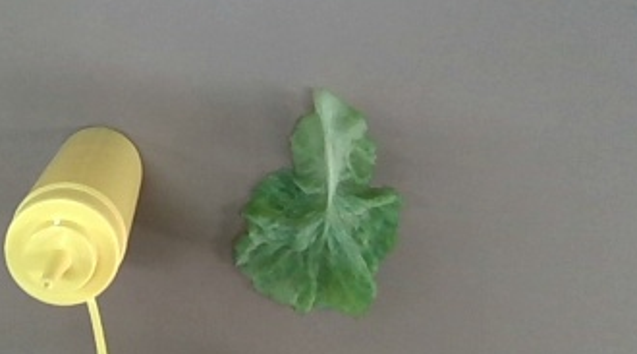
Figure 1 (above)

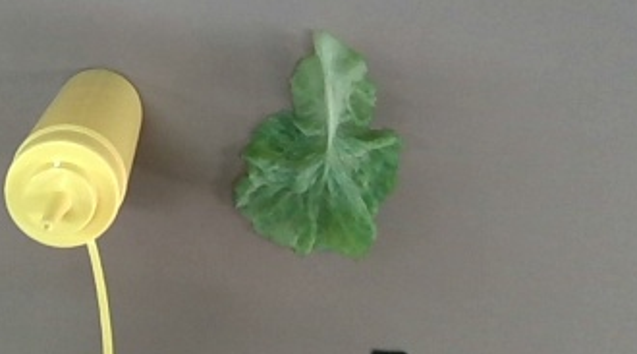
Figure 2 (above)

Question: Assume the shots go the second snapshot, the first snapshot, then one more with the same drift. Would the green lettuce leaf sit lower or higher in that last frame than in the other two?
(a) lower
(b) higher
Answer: a

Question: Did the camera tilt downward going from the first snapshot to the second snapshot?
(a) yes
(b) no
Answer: a

